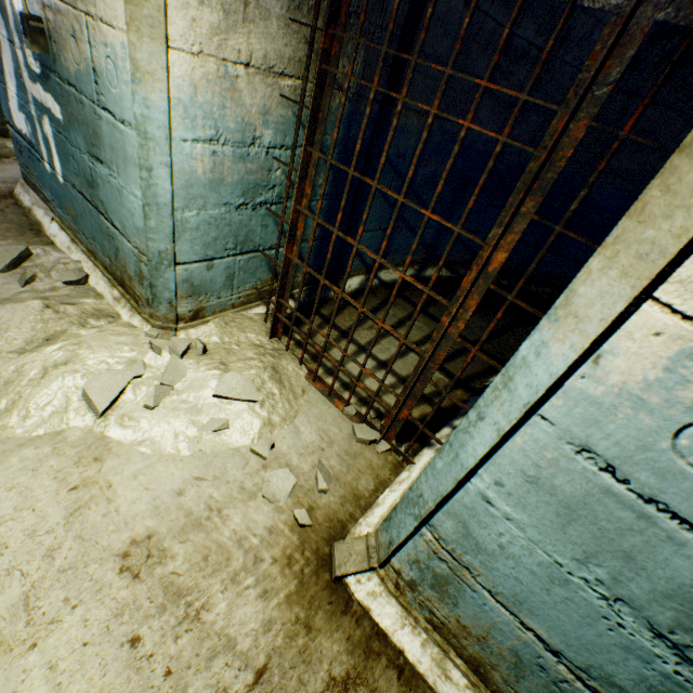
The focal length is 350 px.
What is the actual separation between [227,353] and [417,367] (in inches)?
49.2

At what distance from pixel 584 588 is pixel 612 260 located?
0.82 m

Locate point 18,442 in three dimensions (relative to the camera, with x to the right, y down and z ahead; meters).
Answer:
(-1.55, 0.45, 1.64)

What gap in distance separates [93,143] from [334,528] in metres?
2.40

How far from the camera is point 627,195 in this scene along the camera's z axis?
400 centimetres

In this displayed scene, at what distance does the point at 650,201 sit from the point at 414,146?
2.72m

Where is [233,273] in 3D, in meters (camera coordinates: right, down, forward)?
(-0.76, -0.49, 2.33)

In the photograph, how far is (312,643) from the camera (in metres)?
1.38

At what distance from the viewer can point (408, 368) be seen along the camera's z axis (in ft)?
9.40

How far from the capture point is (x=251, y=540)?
160cm

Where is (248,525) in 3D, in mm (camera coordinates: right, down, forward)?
(-465, 850, 1643)

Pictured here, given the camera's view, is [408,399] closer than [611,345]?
No

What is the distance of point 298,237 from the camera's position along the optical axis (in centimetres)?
208

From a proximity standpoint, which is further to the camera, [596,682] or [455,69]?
[455,69]

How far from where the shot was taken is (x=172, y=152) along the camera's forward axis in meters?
1.62

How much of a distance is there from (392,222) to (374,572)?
5.13ft

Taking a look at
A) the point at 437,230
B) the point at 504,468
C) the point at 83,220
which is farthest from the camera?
the point at 437,230

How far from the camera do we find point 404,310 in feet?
11.7

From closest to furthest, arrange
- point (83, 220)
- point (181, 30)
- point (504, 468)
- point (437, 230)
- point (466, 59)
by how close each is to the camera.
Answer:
1. point (504, 468)
2. point (181, 30)
3. point (83, 220)
4. point (466, 59)
5. point (437, 230)

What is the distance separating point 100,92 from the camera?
1.63m

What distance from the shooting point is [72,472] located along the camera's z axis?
1.60 meters

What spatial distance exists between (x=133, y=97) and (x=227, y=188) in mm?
551

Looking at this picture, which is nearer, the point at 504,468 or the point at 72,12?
the point at 504,468
